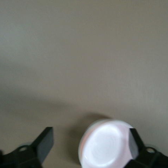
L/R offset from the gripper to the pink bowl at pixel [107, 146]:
right 0.025 m
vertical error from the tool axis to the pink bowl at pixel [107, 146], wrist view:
down 0.066 m
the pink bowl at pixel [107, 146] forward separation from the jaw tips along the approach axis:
0.094 m
